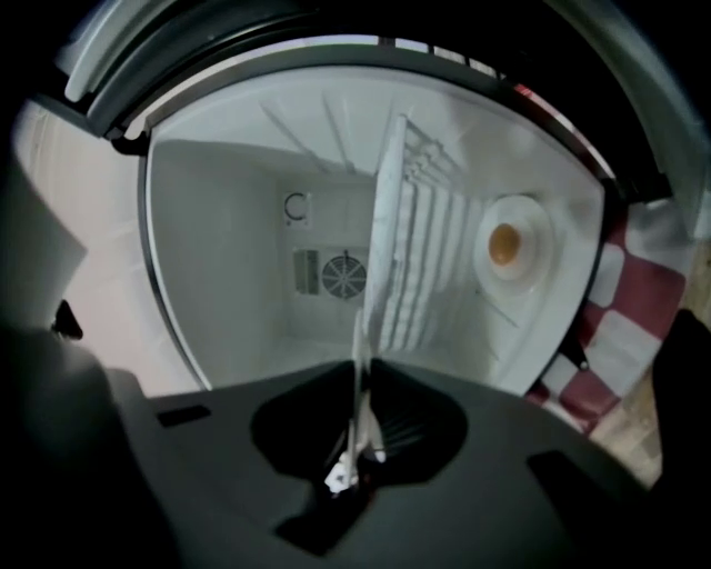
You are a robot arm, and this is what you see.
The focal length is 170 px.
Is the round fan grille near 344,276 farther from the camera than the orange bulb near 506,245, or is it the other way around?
The round fan grille
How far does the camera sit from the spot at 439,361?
32.5 cm
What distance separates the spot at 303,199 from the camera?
25.5 cm
